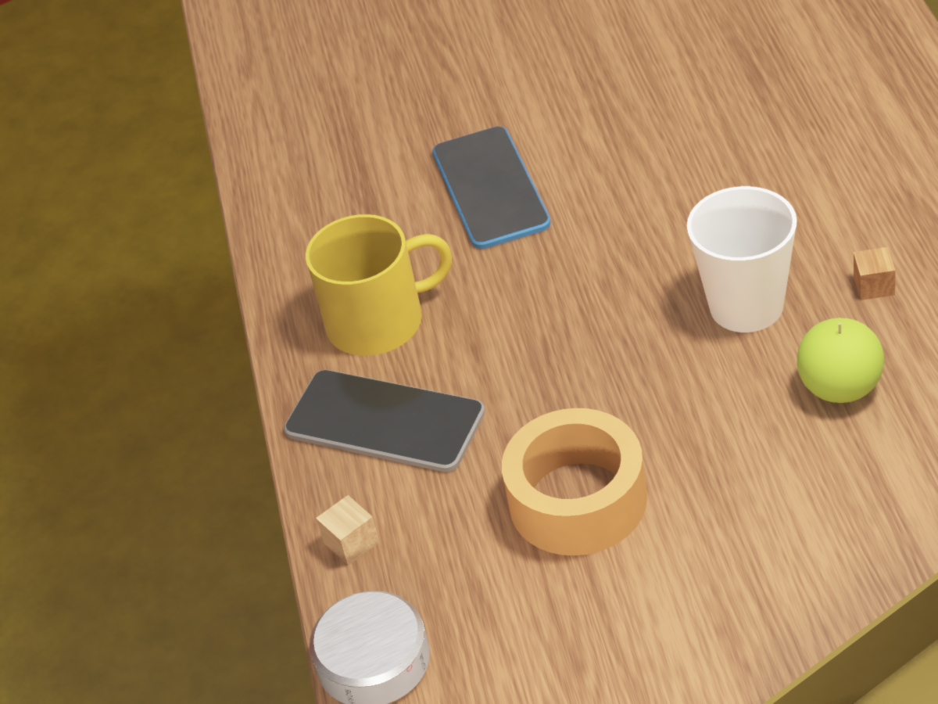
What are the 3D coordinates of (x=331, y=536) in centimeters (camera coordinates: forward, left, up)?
(151.5, 10.7, -14.3)

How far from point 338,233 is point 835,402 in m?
0.446

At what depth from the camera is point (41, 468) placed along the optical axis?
2925 millimetres

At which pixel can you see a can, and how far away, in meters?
(370, 648), 1.420 meters

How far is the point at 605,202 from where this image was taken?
177.0cm

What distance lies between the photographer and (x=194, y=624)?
2.680 metres

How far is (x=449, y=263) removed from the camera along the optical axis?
5.528 ft

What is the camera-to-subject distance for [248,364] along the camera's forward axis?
3.016m

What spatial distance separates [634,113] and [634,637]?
60.1 cm

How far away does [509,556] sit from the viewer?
150.5 centimetres

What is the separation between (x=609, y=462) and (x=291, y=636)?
3.908ft

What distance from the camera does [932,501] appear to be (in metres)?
1.484

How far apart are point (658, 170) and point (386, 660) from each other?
1.936ft

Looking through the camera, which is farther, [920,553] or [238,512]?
[238,512]

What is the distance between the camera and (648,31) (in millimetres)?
1935

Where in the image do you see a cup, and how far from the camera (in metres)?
(743,234), 1.641 metres

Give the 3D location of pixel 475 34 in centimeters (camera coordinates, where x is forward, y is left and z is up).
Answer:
(197.3, -0.7, 32.0)

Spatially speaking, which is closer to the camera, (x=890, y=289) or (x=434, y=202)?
(x=890, y=289)

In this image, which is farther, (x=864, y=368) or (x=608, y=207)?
(x=608, y=207)
